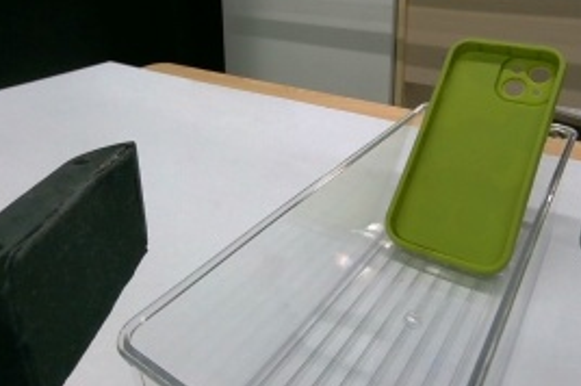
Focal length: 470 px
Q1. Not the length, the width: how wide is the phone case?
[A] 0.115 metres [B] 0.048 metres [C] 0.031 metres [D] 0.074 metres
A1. D

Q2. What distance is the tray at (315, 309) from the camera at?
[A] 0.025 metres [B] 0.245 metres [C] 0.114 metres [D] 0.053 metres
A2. B

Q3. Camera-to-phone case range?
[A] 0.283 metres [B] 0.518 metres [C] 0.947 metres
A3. A

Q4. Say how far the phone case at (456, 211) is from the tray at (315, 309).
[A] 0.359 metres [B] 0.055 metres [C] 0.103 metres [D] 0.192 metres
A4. C

